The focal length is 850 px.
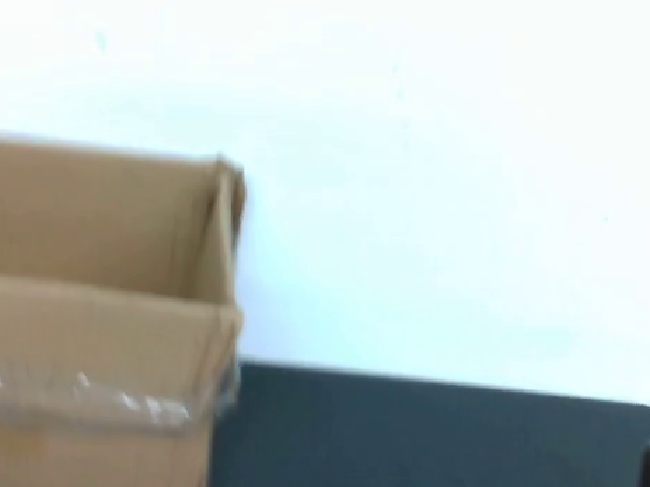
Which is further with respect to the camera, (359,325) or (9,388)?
(359,325)

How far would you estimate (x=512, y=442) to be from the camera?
69.5 centimetres

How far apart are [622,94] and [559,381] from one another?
274 mm

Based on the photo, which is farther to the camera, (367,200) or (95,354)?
(367,200)

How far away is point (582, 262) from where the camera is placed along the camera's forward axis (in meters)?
0.70

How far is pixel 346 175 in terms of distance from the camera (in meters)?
0.65

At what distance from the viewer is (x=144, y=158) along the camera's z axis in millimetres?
631

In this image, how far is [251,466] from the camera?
61.6 centimetres

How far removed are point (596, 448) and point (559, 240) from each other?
7.23 inches

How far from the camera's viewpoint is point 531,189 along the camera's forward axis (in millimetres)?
665

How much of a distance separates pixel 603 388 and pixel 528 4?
14.43 inches

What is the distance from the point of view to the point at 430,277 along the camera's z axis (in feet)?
2.30

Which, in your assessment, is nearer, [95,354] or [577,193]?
[95,354]

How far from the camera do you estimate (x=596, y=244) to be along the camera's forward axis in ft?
2.27

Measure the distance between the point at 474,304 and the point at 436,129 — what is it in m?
0.17

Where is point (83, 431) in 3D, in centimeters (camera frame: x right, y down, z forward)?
(-14.2, 11.1, 50.8)

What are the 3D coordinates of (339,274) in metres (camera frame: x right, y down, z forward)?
(0.012, 0.026, 0.699)

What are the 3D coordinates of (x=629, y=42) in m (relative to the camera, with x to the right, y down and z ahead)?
(0.219, -0.144, 0.610)

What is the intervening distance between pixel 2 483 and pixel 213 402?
15.0 cm

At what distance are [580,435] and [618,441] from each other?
3.6 centimetres

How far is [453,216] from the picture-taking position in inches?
26.55
